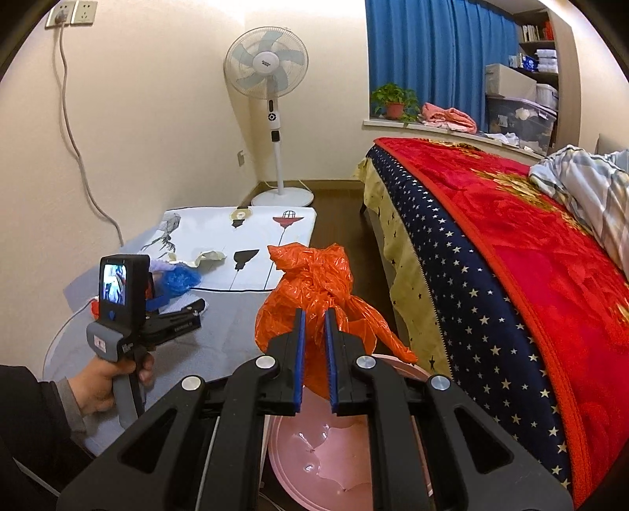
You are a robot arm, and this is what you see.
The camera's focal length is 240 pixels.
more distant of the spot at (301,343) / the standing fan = standing fan
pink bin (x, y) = (334,451)
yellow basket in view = 0
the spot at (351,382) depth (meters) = 0.072
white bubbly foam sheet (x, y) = not in this picture
